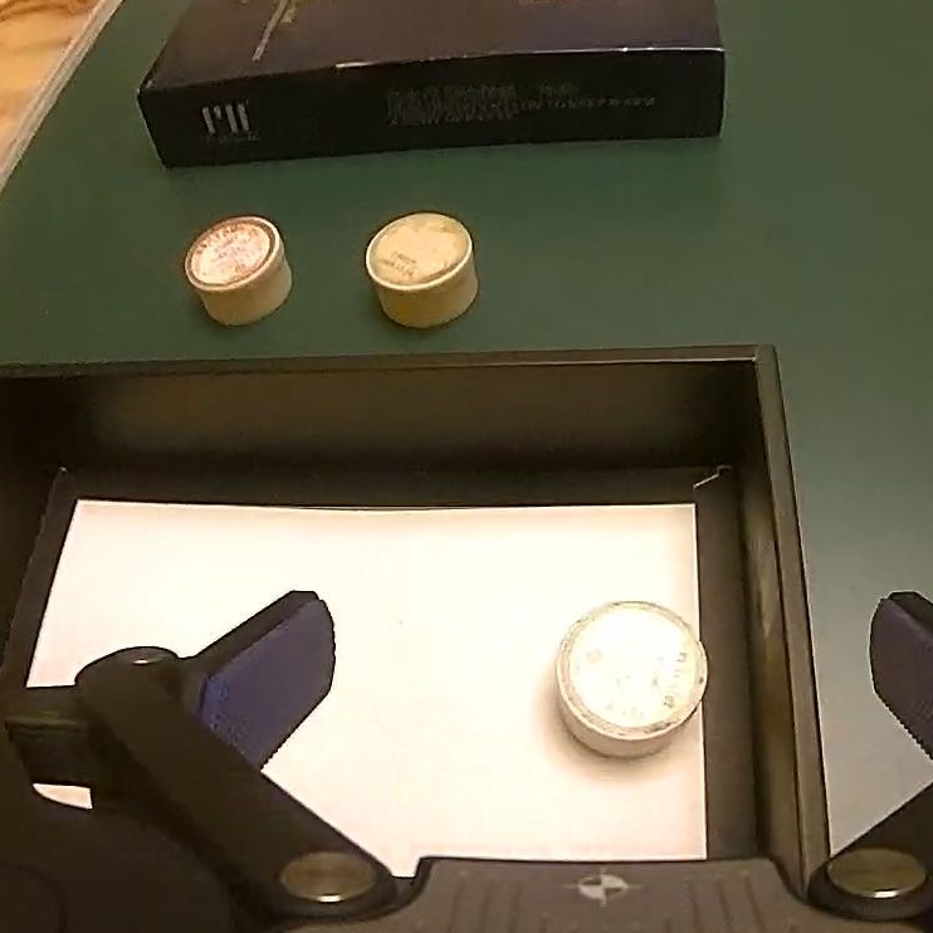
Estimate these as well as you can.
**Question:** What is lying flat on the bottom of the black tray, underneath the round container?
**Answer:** A white sheet, which looks like paper, lies under the round container in the tray.

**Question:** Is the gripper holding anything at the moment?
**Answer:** No, the gripper's fingers are open and not holding anything.

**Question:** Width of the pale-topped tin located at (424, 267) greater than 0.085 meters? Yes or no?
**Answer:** no

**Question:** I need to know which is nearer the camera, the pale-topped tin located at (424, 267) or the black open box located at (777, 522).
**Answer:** the black open box

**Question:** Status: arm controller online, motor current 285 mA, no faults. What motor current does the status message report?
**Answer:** 285 mA

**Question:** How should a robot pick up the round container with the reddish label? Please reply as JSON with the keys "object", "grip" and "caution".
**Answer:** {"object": "round container with reddish label", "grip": "close the fingers gently around its sides", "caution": "keep it upright and avoid squeezing hard in case the lid comes off"}

